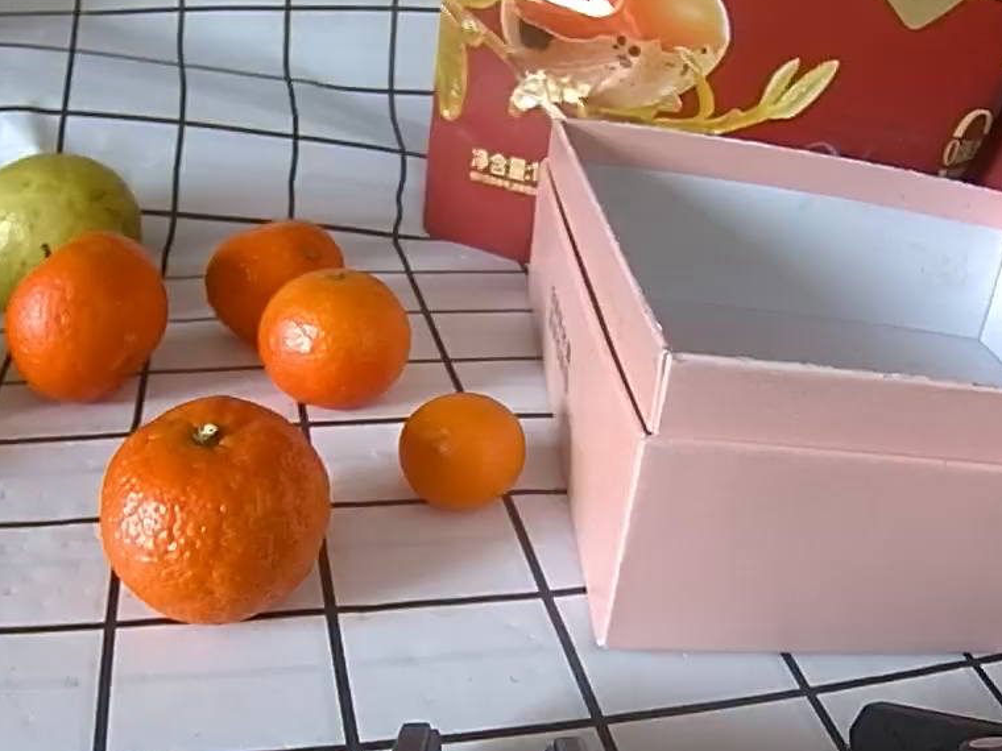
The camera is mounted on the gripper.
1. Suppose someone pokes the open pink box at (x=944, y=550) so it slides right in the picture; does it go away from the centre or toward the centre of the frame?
away from the centre
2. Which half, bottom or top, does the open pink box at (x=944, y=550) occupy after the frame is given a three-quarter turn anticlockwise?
bottom
